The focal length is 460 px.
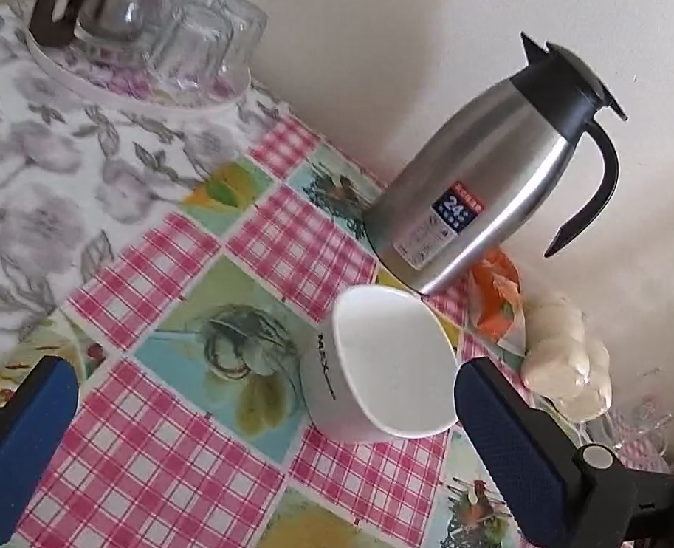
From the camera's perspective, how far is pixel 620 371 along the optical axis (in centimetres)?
65.3

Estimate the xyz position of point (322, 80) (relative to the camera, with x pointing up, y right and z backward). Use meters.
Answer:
(0.243, -0.013, -0.537)

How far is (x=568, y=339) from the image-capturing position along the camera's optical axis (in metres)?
0.466

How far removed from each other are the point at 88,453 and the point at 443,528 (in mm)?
260

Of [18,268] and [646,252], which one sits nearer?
[18,268]

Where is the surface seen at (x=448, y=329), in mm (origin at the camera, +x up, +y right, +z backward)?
(-58, 117, -462)

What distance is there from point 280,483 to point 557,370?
1.122 feet

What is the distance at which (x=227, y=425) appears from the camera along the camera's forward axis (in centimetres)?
25.9

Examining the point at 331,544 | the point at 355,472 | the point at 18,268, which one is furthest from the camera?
the point at 355,472

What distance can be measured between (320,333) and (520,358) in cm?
32.8

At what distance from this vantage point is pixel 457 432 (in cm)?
37.6

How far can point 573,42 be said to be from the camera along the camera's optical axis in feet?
1.409

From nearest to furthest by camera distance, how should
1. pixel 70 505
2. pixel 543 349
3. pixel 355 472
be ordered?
1. pixel 70 505
2. pixel 355 472
3. pixel 543 349

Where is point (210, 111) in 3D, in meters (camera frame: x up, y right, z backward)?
(0.163, -0.124, -0.419)

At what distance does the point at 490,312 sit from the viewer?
0.470m

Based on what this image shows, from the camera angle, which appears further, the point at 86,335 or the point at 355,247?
the point at 355,247

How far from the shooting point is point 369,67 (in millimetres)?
515

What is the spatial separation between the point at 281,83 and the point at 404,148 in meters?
0.181

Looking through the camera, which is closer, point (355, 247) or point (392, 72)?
point (355, 247)

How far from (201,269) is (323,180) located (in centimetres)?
21.1

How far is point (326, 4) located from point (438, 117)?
0.196 metres

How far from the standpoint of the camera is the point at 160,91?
1.241 ft

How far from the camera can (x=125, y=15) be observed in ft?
1.171
